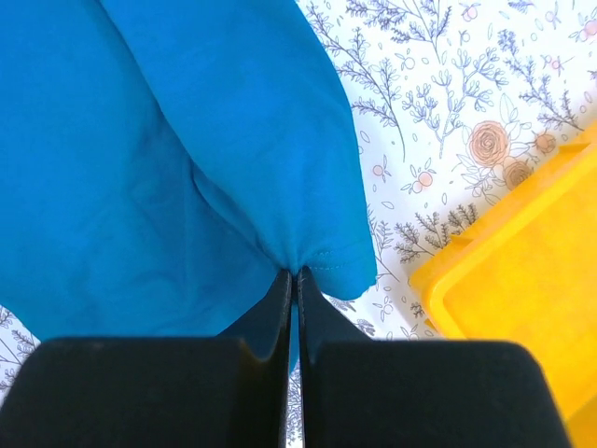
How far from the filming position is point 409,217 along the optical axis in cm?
30.5

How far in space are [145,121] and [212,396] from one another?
0.868 feet

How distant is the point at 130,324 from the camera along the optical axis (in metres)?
0.272

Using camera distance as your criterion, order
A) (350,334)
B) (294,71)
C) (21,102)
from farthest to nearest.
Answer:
(21,102)
(294,71)
(350,334)

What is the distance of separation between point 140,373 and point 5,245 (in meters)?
0.292

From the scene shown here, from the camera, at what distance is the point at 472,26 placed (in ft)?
0.980

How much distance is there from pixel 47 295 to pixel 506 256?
37.0 centimetres

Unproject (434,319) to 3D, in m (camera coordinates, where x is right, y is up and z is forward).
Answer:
(0.093, -0.063, 0.250)

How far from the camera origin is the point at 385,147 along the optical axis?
0.296 meters

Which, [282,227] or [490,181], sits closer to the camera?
[282,227]

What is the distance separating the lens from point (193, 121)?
0.192 metres

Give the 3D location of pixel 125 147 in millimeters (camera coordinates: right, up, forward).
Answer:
(-123, 58, 259)

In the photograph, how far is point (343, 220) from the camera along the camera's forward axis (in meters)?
0.155

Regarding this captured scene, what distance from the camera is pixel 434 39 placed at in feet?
0.965

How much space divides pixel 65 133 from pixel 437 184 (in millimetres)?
286

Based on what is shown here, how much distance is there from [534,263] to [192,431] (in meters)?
0.370

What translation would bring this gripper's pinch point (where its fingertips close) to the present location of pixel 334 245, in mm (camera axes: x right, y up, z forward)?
(16, 12, 5)

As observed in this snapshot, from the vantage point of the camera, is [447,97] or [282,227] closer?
[282,227]

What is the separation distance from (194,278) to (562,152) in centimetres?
32.1

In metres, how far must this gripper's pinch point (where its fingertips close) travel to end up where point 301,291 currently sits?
0.035

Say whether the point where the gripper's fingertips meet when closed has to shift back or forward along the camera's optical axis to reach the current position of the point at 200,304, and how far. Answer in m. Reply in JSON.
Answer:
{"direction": "forward", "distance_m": 0.126}

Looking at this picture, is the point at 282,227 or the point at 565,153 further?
the point at 565,153

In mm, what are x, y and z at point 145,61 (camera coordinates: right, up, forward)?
(-88, 96, 208)

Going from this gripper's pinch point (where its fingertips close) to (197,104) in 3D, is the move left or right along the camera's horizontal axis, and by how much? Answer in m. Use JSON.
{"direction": "left", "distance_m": 0.053}

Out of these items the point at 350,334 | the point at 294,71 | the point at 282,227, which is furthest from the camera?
the point at 294,71

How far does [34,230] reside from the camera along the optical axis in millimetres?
255

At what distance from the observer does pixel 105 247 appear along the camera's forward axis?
26.3 cm
